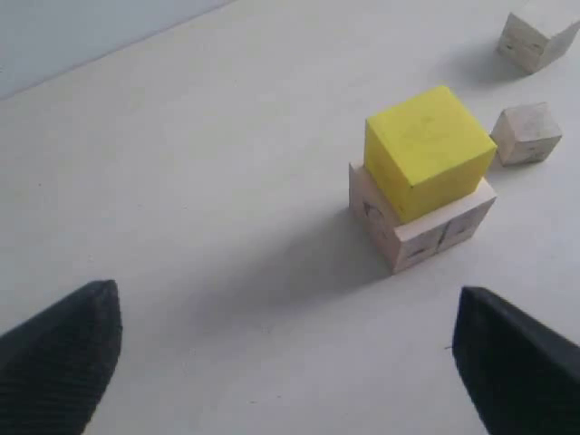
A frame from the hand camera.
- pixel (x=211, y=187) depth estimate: 45.5 centimeters
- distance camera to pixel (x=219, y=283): 40.5 centimeters
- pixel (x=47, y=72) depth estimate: 54.9 centimeters
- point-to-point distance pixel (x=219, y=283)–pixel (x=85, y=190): 18.5 centimeters
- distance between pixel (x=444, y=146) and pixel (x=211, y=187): 24.7 centimeters
